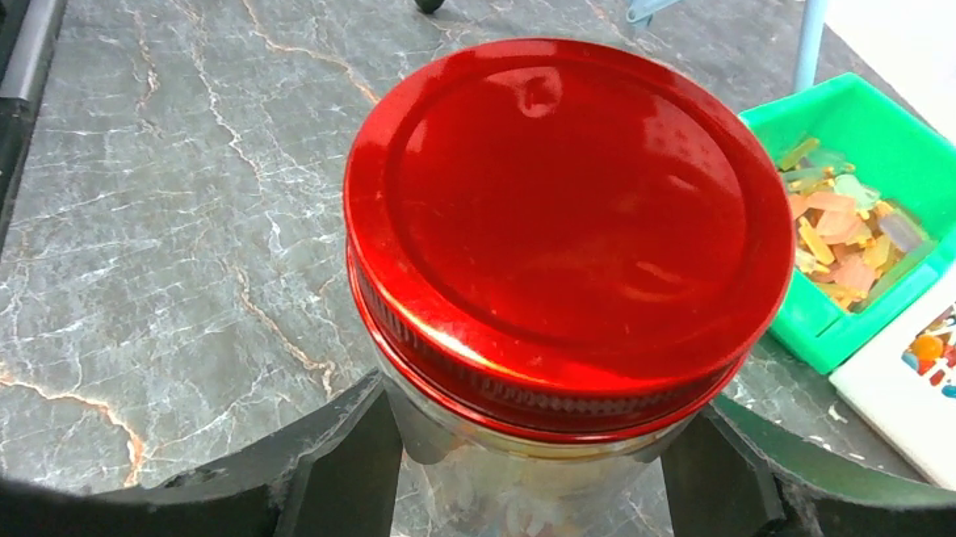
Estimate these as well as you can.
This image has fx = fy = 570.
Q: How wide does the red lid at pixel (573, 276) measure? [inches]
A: 2.3 inches
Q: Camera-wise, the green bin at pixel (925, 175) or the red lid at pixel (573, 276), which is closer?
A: It's the red lid.
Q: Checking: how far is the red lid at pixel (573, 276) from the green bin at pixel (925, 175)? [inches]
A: approx 14.7 inches
